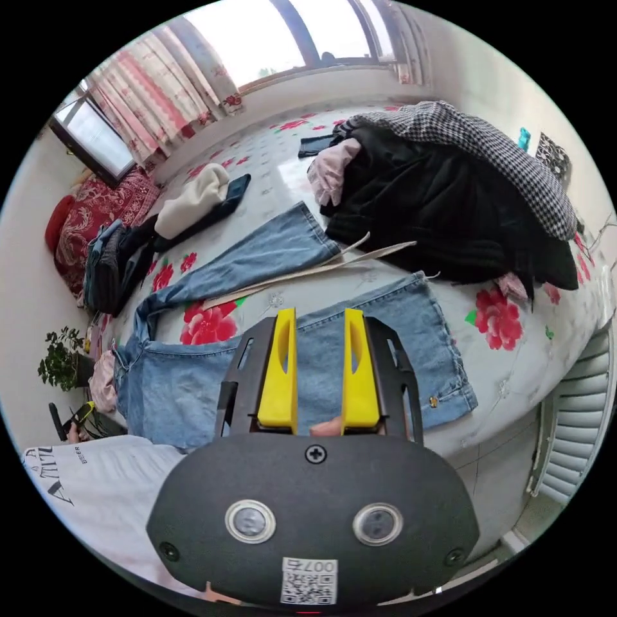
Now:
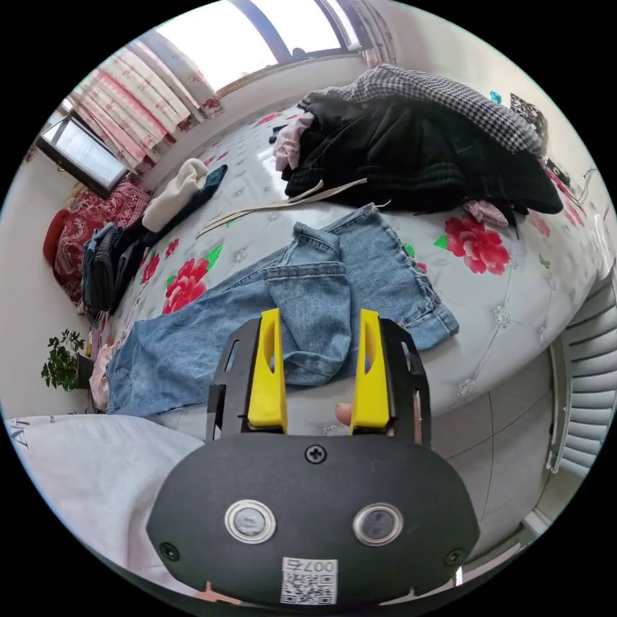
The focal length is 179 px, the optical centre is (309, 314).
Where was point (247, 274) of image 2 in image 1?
hidden
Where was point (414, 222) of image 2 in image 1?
[451, 292]
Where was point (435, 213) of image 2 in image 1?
[470, 284]
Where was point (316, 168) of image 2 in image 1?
[364, 216]
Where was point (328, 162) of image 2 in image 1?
[378, 211]
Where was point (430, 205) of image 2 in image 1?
[468, 278]
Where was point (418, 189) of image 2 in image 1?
[463, 263]
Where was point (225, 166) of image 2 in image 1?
[248, 175]
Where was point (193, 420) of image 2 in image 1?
hidden
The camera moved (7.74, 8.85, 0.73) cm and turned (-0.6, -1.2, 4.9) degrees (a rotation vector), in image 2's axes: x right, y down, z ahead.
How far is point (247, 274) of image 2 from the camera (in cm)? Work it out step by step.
Same point in image 1: hidden, so can't triangulate
Depth by eye ≈ 29.3 cm
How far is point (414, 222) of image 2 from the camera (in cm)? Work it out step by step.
Same point in image 1: (451, 292)
Lens distortion: too large to triangulate
Depth by eye ≈ 23.7 cm
